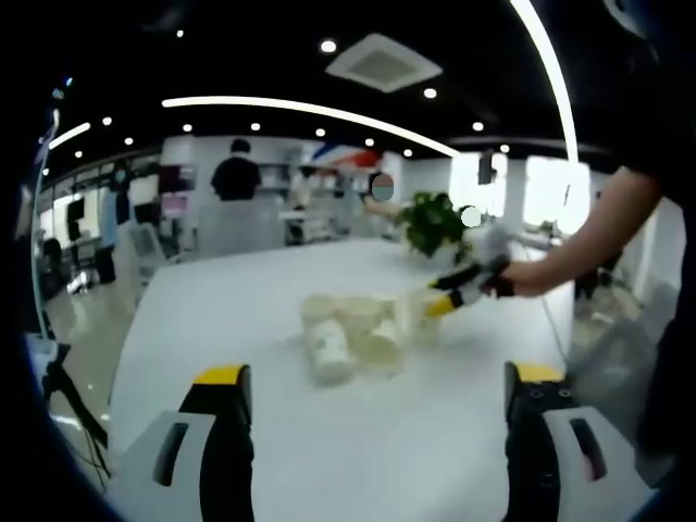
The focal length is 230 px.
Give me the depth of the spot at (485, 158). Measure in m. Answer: 1.906 m
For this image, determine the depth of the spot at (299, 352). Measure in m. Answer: 0.375 m
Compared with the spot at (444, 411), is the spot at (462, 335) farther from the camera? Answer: Yes
